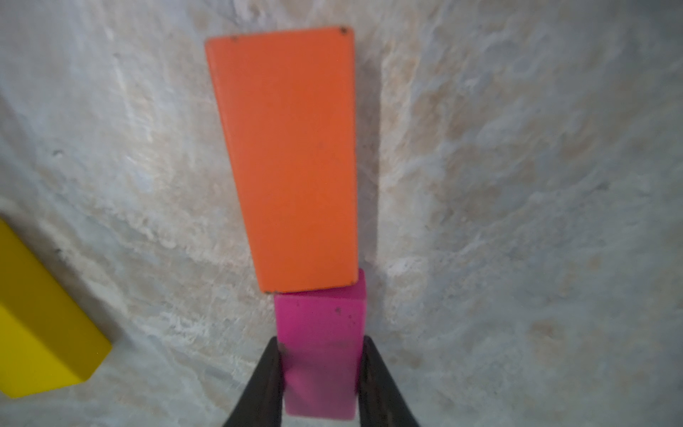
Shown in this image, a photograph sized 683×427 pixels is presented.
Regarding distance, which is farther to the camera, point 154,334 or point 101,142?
point 154,334

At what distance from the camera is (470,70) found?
68mm

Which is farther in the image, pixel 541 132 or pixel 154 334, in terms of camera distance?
pixel 154 334

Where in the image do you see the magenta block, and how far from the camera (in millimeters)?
[319,314], 75 millimeters

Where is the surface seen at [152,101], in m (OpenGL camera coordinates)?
(-0.048, 0.029, -0.066)

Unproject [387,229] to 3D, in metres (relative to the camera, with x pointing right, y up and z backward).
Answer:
(0.022, -0.005, -0.088)

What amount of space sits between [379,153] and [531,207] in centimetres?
6.2

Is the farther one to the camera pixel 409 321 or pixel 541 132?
pixel 409 321

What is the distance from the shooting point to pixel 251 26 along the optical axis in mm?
61

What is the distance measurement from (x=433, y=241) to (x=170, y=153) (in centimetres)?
9.3

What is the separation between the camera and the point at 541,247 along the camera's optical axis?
0.315ft

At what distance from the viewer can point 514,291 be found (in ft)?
0.346

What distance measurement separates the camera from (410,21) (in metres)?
0.062

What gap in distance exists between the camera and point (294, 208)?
0.063 metres

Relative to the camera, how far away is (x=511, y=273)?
101 mm

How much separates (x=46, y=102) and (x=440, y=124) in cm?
11.1

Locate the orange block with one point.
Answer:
(291,158)

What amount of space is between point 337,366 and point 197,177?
7.4 centimetres

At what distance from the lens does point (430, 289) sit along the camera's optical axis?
0.334 ft
